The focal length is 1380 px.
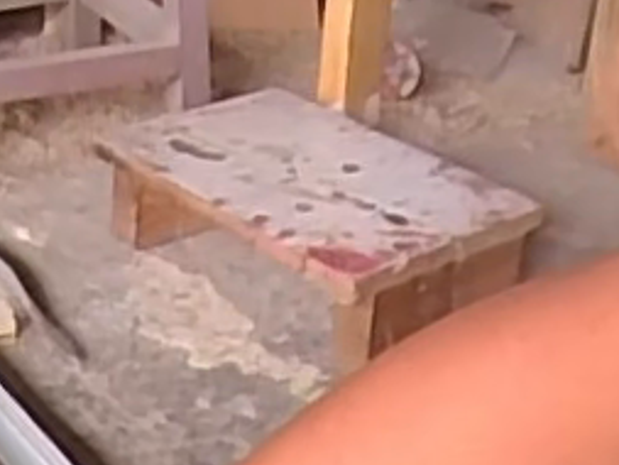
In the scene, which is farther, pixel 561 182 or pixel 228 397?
pixel 561 182

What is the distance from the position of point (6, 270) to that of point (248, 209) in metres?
0.233

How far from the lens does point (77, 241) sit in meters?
1.246

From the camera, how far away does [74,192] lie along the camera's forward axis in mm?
1348

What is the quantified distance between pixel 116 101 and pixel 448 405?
1.129 m

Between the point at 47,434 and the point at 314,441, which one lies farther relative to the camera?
the point at 47,434

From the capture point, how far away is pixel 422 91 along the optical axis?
163.3 cm

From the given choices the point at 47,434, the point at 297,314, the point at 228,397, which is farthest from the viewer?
the point at 297,314

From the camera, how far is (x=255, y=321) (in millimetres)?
1150

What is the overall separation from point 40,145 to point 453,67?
537 millimetres

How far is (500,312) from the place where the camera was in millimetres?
426

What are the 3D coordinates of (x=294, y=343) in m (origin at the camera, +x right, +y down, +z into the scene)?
(-0.012, 0.090, 1.124)

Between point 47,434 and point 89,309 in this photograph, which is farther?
point 89,309

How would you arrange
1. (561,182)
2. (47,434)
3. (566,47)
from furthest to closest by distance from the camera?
1. (566,47)
2. (561,182)
3. (47,434)

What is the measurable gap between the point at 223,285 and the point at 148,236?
90 mm

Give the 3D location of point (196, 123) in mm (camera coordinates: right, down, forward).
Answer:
(-99, -96, 1217)

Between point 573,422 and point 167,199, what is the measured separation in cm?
83.6

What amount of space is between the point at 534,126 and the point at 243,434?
71.1cm

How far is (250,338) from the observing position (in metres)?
1.121

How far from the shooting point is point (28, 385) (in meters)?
1.004

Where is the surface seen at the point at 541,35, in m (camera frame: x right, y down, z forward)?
(0.283, -0.242, 1.739)

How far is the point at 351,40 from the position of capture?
132.6 centimetres

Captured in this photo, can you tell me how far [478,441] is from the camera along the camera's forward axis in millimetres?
419
